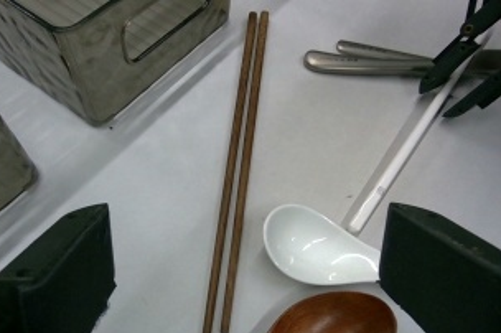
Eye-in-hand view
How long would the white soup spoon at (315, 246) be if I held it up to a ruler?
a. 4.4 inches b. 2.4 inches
b
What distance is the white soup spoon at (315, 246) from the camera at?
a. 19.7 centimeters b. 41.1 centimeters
a
